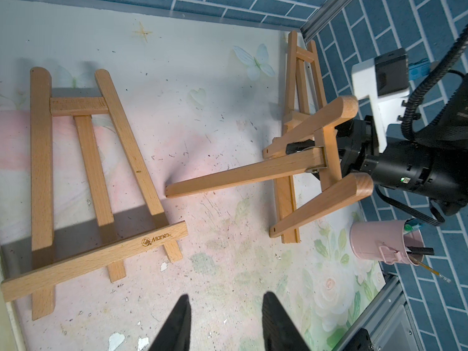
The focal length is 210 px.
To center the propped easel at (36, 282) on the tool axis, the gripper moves 7.9 inches to the left and 4.1 inches down.
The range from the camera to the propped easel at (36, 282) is 8.7 inches.
